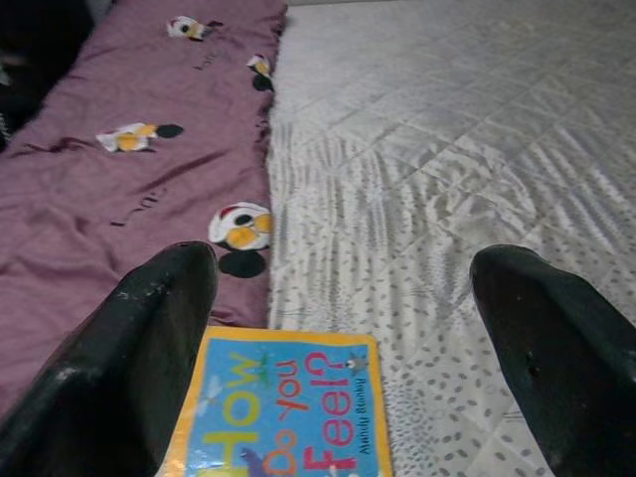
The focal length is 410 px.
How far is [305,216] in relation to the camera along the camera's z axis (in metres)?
0.568

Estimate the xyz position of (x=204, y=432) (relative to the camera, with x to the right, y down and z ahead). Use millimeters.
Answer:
(-98, 163, 340)

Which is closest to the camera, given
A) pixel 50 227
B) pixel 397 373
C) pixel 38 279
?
pixel 397 373

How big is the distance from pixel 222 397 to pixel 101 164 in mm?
463

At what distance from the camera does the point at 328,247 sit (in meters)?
0.522

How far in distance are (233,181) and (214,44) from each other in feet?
1.773

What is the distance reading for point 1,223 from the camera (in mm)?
548

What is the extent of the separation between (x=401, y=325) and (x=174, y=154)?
45.1 cm

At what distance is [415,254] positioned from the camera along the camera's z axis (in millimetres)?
504

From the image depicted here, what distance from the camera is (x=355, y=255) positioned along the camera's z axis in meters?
0.509

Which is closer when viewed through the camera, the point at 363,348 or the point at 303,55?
the point at 363,348

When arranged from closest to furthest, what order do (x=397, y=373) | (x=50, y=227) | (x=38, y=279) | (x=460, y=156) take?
1. (x=397, y=373)
2. (x=38, y=279)
3. (x=50, y=227)
4. (x=460, y=156)

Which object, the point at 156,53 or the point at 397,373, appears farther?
the point at 156,53

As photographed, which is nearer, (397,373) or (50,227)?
(397,373)

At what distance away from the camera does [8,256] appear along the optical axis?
0.493m

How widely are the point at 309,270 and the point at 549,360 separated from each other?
431 mm

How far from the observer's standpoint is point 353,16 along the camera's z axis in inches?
44.24

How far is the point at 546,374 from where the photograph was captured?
0.072 metres

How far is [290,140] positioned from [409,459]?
527 mm

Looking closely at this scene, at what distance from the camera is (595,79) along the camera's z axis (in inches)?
31.80

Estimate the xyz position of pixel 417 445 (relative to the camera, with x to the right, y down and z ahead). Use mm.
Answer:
(86, 180, 353)

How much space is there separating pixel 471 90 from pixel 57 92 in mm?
854

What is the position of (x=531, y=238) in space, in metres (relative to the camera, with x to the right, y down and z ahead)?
(0.269, -0.002, 0.511)
